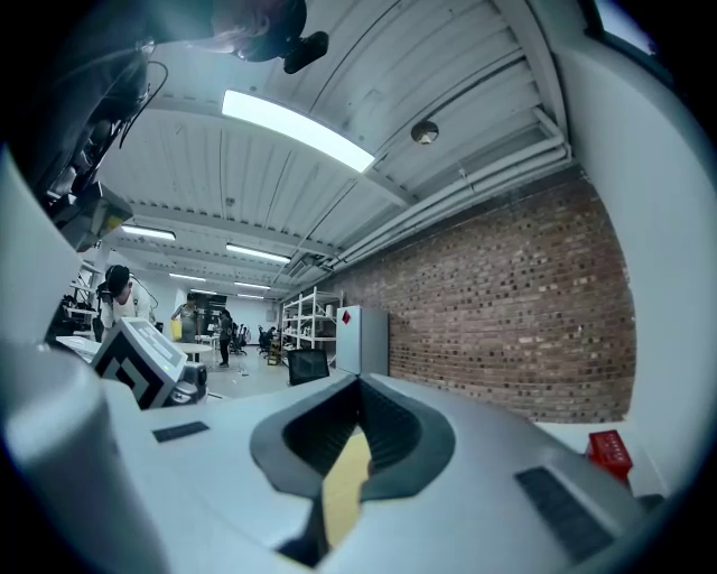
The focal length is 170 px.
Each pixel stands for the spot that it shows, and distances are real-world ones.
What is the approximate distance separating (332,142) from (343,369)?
2.33 metres

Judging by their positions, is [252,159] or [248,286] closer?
[252,159]

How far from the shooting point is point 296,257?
365.4 centimetres

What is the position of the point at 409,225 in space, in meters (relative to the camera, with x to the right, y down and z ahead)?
(0.582, -0.781, 1.934)

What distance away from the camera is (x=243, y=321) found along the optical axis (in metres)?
4.71

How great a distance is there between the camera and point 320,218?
234.8 cm

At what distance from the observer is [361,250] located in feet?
8.65

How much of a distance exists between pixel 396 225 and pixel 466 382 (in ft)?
6.33

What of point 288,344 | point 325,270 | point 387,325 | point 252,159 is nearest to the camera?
point 252,159

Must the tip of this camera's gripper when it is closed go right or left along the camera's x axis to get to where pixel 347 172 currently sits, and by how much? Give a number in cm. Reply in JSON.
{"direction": "left", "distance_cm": 12.2}

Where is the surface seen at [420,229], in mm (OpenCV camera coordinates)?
(776, -801, 2078)

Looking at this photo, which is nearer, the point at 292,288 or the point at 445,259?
the point at 445,259

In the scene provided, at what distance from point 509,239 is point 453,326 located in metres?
1.03

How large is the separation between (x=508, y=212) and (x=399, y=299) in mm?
1623

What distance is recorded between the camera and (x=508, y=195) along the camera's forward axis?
1240 mm

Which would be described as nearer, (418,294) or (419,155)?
(419,155)

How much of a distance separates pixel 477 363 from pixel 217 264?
527.5 cm

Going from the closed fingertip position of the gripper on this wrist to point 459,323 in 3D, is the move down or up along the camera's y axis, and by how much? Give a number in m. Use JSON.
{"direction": "down", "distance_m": 0.286}

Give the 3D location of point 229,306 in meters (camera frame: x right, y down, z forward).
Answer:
(-4.201, 0.518, 4.554)

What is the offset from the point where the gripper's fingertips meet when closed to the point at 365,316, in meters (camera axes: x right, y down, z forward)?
(0.059, 0.270, 1.930)

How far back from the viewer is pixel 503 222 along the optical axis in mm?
1291

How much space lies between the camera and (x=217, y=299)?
4.41 m

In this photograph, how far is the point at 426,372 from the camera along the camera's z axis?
1768 millimetres

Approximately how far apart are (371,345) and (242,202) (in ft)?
8.49

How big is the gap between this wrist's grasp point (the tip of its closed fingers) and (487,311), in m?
1.74

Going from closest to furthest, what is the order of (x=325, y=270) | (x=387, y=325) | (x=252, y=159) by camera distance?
1. (x=252, y=159)
2. (x=387, y=325)
3. (x=325, y=270)

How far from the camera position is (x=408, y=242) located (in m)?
2.26
